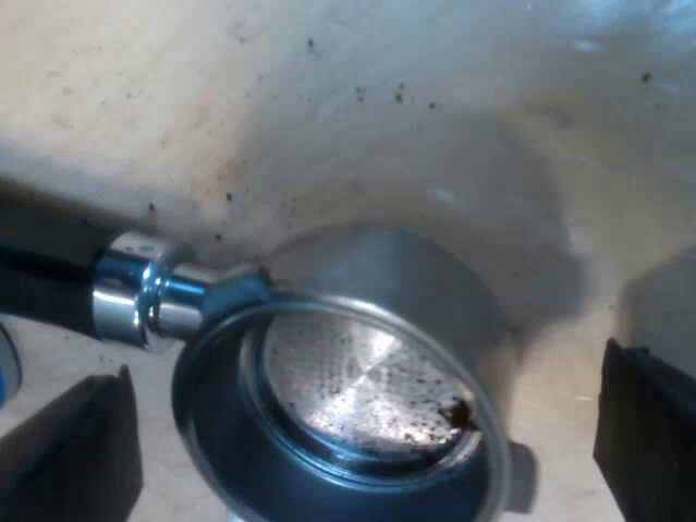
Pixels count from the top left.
the holder at [349, 403] depth value	5.2 in
point [28, 246]–the holder at [349, 403] distance	3.0 in
point [29, 439] vs point [221, 429] farther	Point [221, 429]
